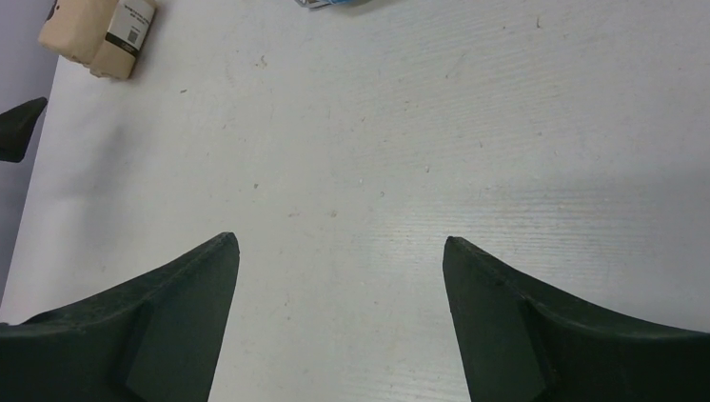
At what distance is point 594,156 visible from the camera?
232mm

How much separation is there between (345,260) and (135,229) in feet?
0.959

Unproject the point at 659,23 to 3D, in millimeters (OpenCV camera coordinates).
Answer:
(169, -99, 227)

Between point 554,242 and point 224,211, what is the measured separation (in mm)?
285

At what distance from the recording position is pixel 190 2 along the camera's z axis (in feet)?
1.650

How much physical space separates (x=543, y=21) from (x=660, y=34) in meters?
0.064

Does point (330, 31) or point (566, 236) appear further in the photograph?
point (330, 31)

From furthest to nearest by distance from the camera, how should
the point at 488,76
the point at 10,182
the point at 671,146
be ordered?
the point at 10,182
the point at 488,76
the point at 671,146

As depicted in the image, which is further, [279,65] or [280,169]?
[279,65]

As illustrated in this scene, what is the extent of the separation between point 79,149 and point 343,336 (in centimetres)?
52.1

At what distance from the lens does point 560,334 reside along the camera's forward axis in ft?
0.233

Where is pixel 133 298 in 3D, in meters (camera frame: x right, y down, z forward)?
(-0.046, 0.020, 0.084)

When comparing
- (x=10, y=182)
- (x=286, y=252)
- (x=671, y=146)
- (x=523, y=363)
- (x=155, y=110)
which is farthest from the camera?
(x=10, y=182)

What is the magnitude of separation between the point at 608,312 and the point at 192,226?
392 mm

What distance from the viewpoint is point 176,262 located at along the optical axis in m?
0.111

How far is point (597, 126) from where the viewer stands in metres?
0.234

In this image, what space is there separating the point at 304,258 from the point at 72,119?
20.63 inches

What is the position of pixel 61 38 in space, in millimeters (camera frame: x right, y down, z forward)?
(-346, -191, 471)

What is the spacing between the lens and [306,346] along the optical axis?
311 mm

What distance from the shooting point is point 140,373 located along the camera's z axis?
7.9cm

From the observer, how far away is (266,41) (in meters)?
0.408

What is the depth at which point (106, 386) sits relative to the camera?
68 millimetres

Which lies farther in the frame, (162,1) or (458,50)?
(162,1)
